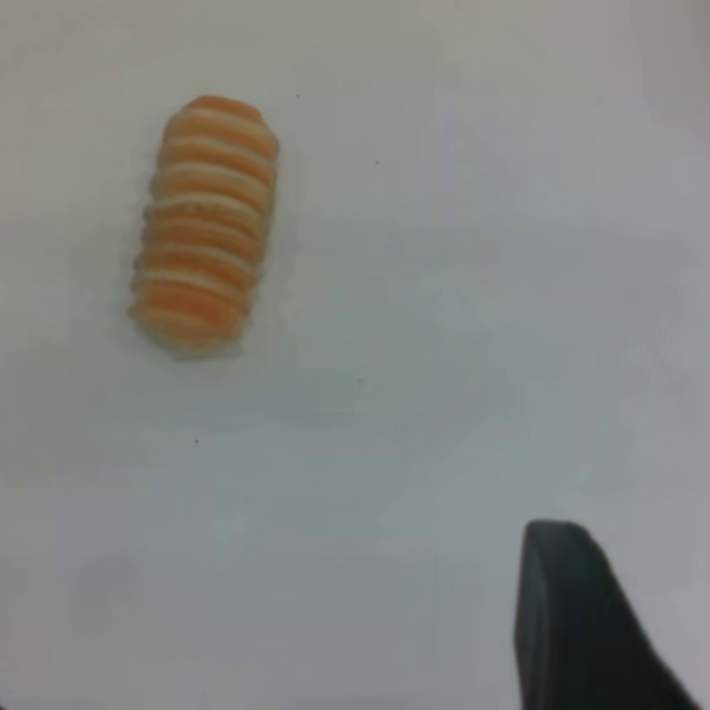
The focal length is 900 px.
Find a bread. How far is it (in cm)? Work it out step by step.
Location: (213, 184)
Endpoints: (147, 213), (266, 237)
Span in the image = sqrt((266 - 147)^2 + (237 - 213)^2) = 121 px
True span: about 6.1 cm
Depth = focal length * true span / span in the image = 900 * 6.1 / 121 = 45.4 cm
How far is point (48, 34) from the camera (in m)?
0.544
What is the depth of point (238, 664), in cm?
39.3
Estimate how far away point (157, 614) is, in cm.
40.1
